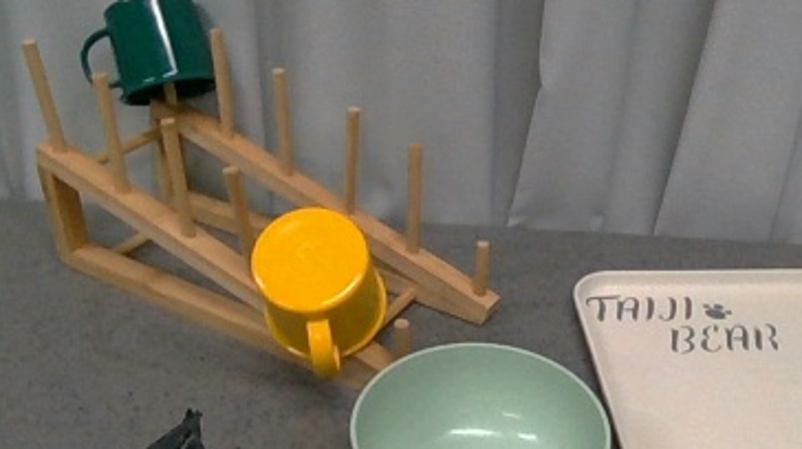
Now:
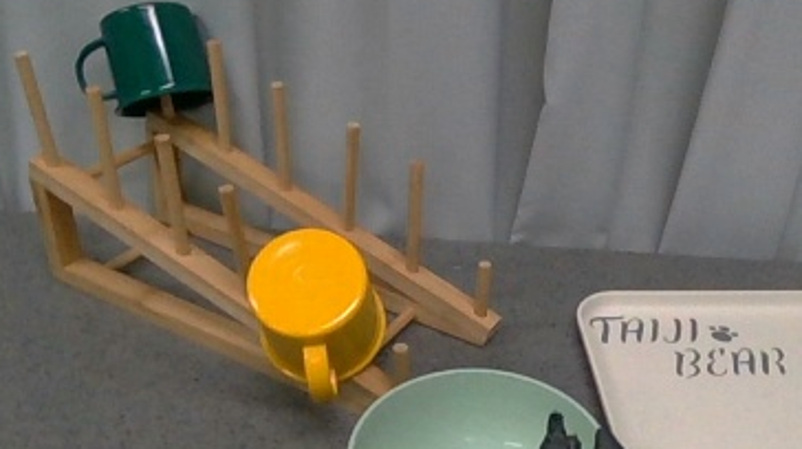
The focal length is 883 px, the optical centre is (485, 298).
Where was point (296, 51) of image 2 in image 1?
[296, 39]
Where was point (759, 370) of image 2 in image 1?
[752, 346]
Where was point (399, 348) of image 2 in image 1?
[401, 324]
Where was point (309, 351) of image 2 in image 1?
[313, 326]
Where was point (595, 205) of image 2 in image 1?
[591, 188]
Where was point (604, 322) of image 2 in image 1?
[600, 301]
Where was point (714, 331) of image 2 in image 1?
[709, 309]
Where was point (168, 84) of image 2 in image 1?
[171, 72]
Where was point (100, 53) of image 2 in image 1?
[104, 43]
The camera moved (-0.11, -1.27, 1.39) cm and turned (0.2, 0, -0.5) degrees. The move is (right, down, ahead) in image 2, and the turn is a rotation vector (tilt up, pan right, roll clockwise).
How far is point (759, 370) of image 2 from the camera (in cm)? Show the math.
Match in image 1: (752, 346)
Lens distortion: small
Corrected for the turn = (752, 346) rotated by (-0.2, 0, 0.5) degrees = (752, 351)
Shift in y = 351 − 370 = -19 px
Pixels from centre = 351 − 298 = 53 px
Depth = (focal length × move down − pixels from centre × move ahead) / shift = (883 × (-1.27) − 53 × 1.39) / (-19) = (-1121.41 − 73.67) / (-19) = -1195.08 / (-19) = 62.9 cm
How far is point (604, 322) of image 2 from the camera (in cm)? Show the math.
Match in image 1: (600, 301)
Lens distortion: small
Corrected for the turn = (600, 301) rotated by (-0.2, 0, 0.5) degrees = (600, 305)
Shift in y = 305 − 322 = -17 px
Pixels from centre = 305 − 298 = 7 px
Depth = (focal length × move down − pixels from centre × move ahead) / shift = (883 × (-1.27) − 7 × 1.39) / (-17) = (-1121.41 − 9.73) / (-17) = -1131.14 / (-17) = 66.5 cm
